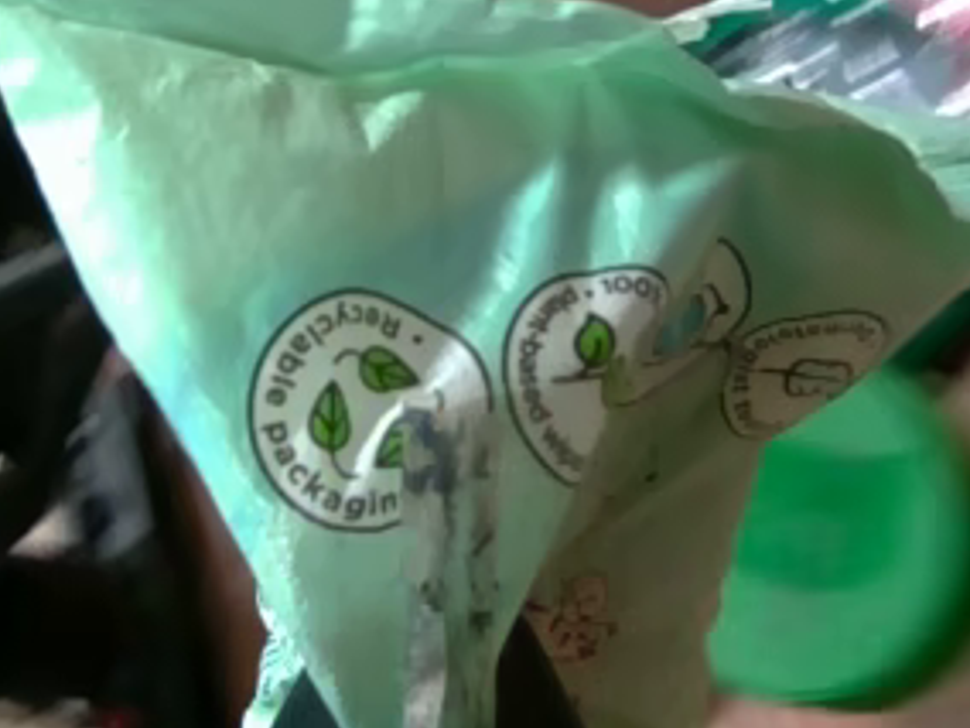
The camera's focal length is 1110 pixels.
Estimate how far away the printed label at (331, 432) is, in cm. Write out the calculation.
Physical size ≈ 1.5 cm
Edges: (283, 494), (421, 320)
Size in the image = √((421 − 283)² + (494 − 320)²) = 222 px
Distance from the camera = focal length × physical size / size in the image = 1110 × 1.5 / 222 = 7.5 cm
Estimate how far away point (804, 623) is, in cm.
19.6
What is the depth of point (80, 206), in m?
0.08
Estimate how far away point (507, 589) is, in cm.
7.5
